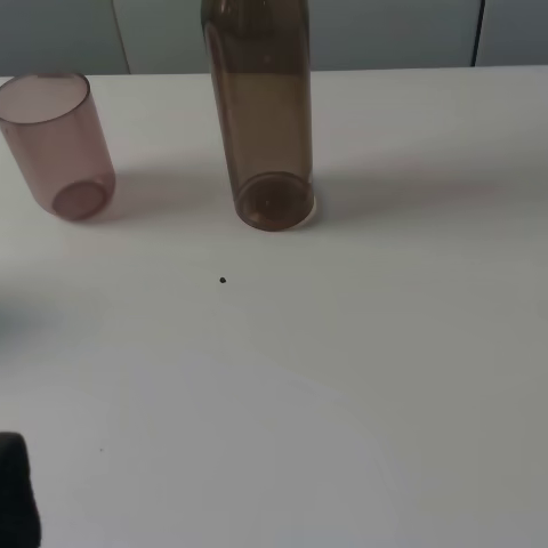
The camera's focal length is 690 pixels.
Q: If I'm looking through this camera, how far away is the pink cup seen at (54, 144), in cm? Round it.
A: about 46 centimeters
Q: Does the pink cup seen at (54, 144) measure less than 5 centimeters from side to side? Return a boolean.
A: false
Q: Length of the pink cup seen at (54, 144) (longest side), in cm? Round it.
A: about 10 centimeters
